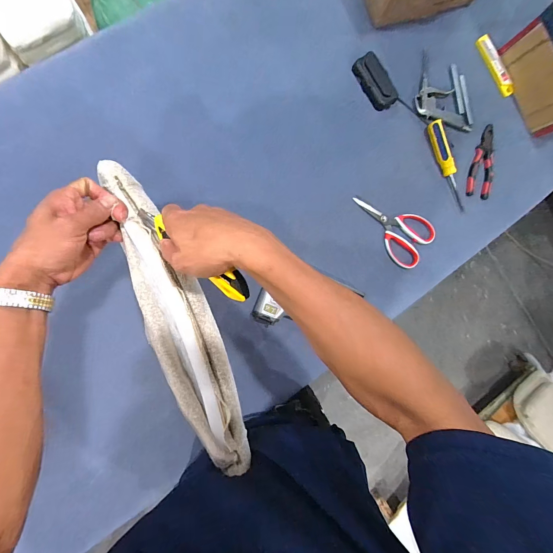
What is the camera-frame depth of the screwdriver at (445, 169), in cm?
61.6
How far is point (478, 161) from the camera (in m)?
0.633
